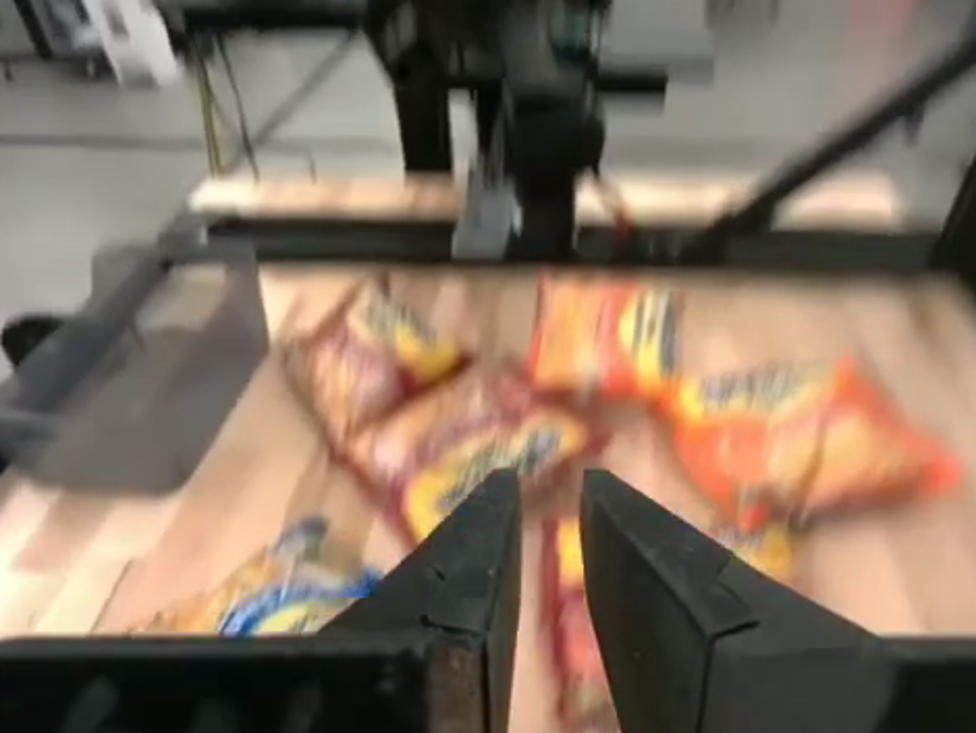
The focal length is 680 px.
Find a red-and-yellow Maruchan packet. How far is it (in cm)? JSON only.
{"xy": [605, 320], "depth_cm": 51.6}
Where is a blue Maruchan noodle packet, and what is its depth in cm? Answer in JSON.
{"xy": [297, 582], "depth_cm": 34.9}
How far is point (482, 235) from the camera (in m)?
0.625
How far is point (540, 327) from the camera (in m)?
0.528
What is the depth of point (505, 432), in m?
0.431
